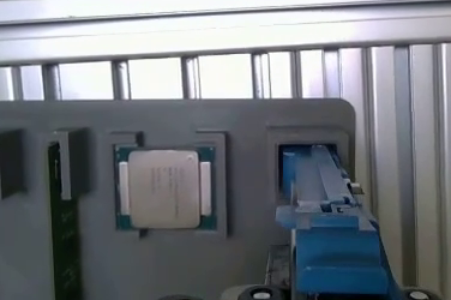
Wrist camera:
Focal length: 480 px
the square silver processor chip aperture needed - 38 millimeters
